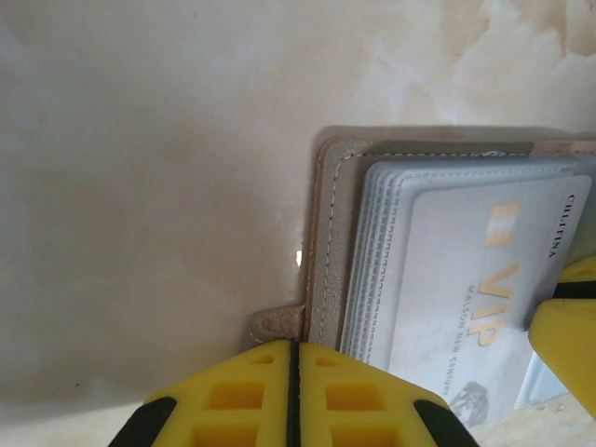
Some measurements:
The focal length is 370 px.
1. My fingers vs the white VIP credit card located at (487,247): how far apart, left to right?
4.9 cm to the right or so.
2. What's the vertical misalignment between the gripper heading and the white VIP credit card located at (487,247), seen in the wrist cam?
Jog 2.7 cm up.
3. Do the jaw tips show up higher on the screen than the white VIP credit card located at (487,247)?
No.
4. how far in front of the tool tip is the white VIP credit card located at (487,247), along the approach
Estimated 1.1 cm.
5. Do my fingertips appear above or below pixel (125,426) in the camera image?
The fingertips appear above pixel (125,426) in the camera image.
